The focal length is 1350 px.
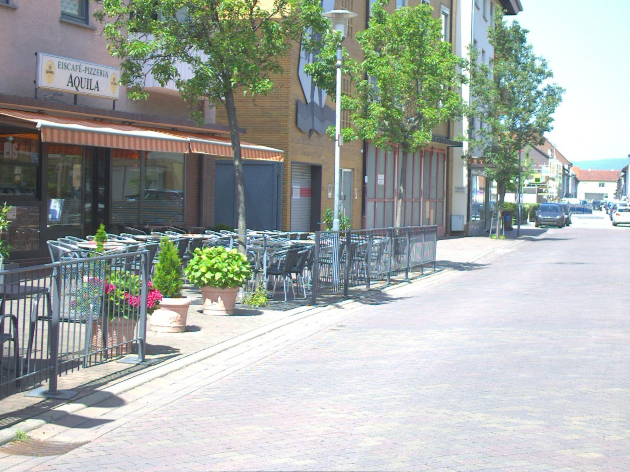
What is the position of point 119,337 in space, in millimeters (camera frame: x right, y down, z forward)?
(-1825, 947, 12603)

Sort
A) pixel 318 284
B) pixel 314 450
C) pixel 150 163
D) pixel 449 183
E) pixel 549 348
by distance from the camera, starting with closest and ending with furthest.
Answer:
pixel 314 450 → pixel 549 348 → pixel 318 284 → pixel 150 163 → pixel 449 183

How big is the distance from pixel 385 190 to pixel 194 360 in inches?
1265

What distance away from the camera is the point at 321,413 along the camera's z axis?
32.8 ft

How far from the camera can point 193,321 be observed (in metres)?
14.7

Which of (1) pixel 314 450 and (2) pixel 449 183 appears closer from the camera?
(1) pixel 314 450

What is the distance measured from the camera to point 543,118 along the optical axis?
175 ft

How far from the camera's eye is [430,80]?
30772 millimetres

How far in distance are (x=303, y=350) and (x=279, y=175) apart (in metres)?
22.9

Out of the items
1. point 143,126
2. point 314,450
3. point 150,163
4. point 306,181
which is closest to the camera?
point 314,450

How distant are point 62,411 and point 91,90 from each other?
1489cm

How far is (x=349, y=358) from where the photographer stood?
1322 cm

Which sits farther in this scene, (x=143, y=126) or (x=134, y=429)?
(x=143, y=126)

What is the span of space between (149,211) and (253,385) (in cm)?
1692

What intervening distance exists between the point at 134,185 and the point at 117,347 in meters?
20.1

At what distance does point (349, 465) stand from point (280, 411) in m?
2.13

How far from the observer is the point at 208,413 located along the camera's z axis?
10.0m

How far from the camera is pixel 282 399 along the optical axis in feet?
35.3

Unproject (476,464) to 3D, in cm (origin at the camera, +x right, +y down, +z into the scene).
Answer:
(96, 135, 806)

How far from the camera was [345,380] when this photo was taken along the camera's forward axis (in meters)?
11.6

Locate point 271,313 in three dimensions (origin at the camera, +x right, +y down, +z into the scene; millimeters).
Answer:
(-552, 974, 17103)

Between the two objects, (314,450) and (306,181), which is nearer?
(314,450)

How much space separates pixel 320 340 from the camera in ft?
48.6
